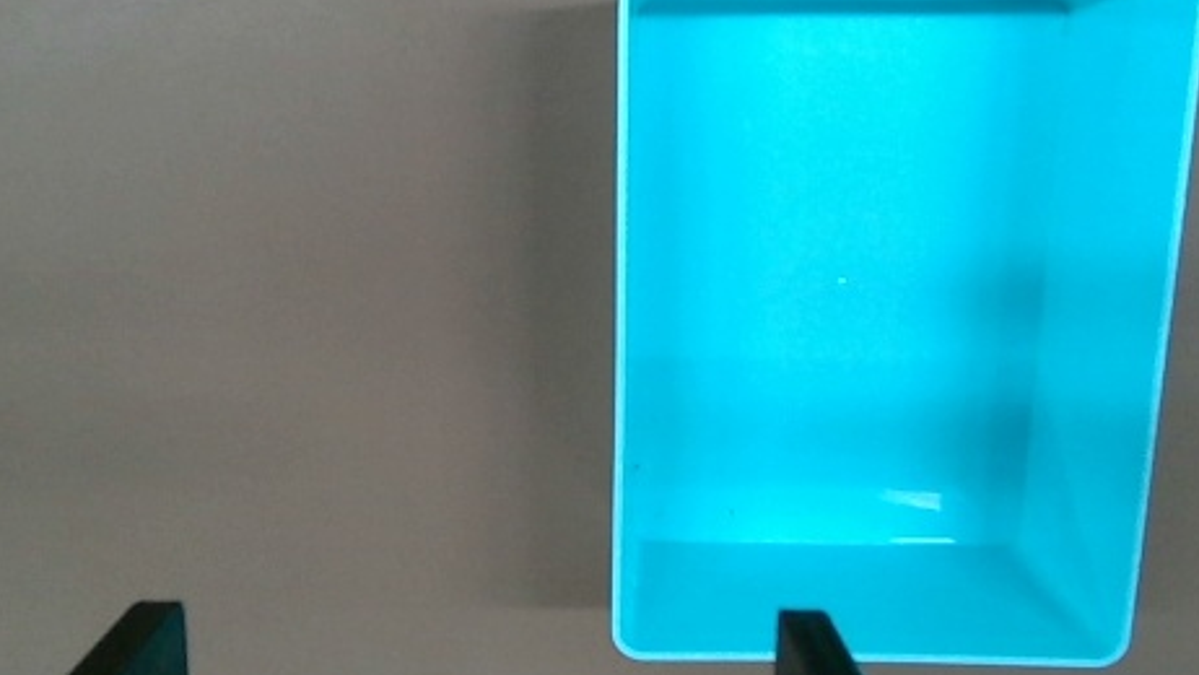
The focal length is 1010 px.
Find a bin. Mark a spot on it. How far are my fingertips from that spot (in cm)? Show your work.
Where the fingertips would meet: at (490, 626), depth: about 16.4 cm
Bin: at (1093, 333), depth: about 44.0 cm
Forward = object depth - fingertip depth = 44.0 - 16.4 = 27.6 cm
Right of the fingertips: about 24.7 cm
Down from the fingertips: about -2.8 cm
Straight-line distance = sqrt(forward^2 + right^2 + down^2) = sqrt(27.6^2 + 24.7^2 + (-2.8)^2) = 37.1 cm
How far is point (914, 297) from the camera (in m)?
0.495
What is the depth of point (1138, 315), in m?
0.406
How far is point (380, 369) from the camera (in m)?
0.510
